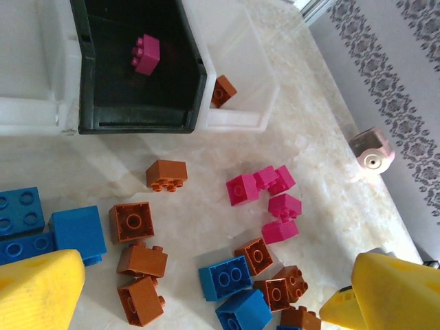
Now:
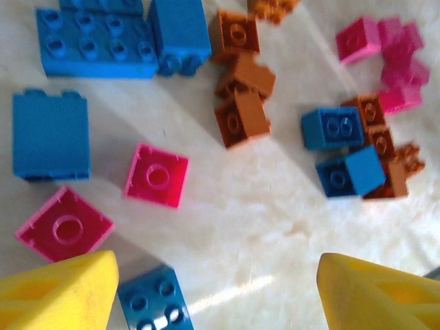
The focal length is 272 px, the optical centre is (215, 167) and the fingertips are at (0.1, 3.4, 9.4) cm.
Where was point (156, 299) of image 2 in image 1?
out of view
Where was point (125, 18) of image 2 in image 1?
[25, 238]
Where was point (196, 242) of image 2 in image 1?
out of view
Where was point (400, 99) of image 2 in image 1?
[280, 235]
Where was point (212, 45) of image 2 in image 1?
[111, 233]
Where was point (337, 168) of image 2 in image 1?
[231, 316]
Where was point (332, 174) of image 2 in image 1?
[228, 321]
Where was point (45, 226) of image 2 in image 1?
out of view
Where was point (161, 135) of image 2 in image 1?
out of view
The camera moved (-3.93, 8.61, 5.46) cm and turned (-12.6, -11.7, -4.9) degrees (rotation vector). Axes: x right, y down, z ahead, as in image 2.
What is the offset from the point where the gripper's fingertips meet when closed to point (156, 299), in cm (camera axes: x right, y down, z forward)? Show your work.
Same point in image 1: out of view, so can't triangulate
Depth by eye ≈ 14.7 cm
Right of the camera = (x − centre x) × depth ÷ focal length = (156 − 215) × 14.7 ÷ 272 = -3.2 cm
Down from the camera = (y − centre y) × depth ÷ focal length = (299 − 167) × 14.7 ÷ 272 = 7.1 cm
Offset = (right, down, depth) − fingertips = (-3.2, 7.1, 14.7) − (0.1, 3.4, 9.4) = (-3.3, 3.7, 5.3) cm
Between the fingers? no
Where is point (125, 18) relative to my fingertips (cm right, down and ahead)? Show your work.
Same point in image 1: (25, 238)
Lens distortion: small
Without the rotation = (25, 238) rotated by (12.6, 11.7, 4.9) degrees = (99, 160)
Shift in y = 160 − 18 = 142 px
Pixels from centre = 160 − 167 = -7 px
Depth = (focal length × move down − pixels from centre × move ahead) ÷ shift = (272 × 8.61 − (-7) × 5.46) ÷ 142 = (2341.92 − (-38.22)) ÷ 142 = 2380.14 ÷ 142 = 16.8 cm
Right of the camera = (x − centre x) × depth ÷ focal length = (125 − 215) × 16.8 ÷ 272 = -5.6 cm
Down from the camera = (y − centre y) × depth ÷ focal length = (18 − 167) × 16.8 ÷ 272 = -9.2 cm
Offset = (right, down, depth) − fingertips = (-5.6, -9.2, 16.8) − (0.1, 3.4, 9.4) = (-5.7, -12.6, 7.4) cm
Between the fingers? no
